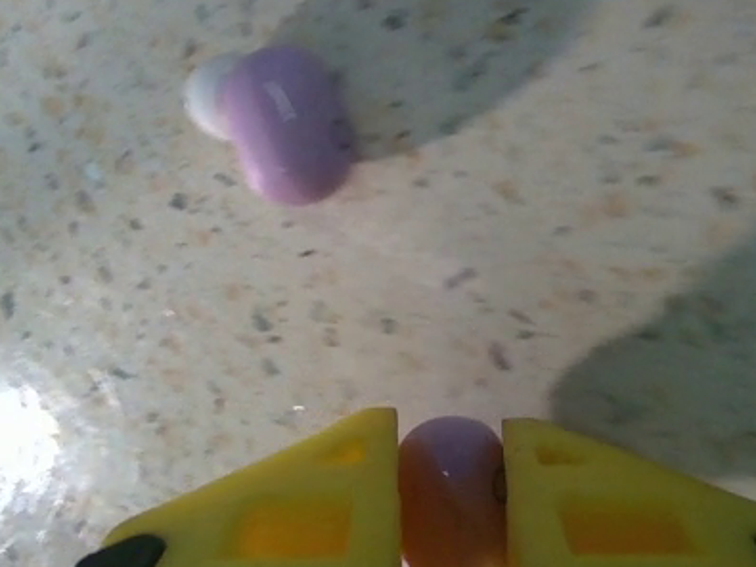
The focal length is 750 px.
The lilac earbud at pixel 270,102 — depth?
a. 4 in
b. 2 in
c. 8 in
Answer: a
